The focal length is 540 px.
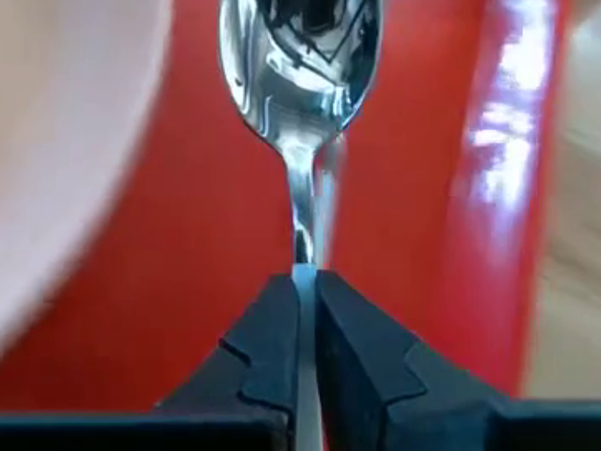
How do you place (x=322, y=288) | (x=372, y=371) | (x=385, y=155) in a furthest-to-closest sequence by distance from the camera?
1. (x=385, y=155)
2. (x=322, y=288)
3. (x=372, y=371)

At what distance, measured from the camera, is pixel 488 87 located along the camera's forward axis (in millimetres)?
212

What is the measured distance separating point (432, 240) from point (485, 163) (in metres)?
0.036

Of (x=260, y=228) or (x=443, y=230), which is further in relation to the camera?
(x=443, y=230)

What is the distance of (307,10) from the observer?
0.383 feet

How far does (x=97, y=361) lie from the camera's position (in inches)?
5.33

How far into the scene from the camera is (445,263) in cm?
18.6

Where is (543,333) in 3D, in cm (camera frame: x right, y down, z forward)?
(8.7, 3.9, 20.5)

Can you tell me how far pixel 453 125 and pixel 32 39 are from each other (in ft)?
0.478

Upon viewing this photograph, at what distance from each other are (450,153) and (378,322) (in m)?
0.131

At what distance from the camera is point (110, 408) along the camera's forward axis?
134mm

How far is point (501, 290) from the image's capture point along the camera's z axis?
178mm

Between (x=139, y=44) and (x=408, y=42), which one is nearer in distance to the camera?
(x=139, y=44)

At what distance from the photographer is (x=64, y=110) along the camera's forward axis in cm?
13.7

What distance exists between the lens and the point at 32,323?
131 millimetres

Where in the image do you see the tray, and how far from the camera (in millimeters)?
(160, 263), 148 millimeters

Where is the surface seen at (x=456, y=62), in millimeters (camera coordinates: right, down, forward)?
(60, -63, 214)
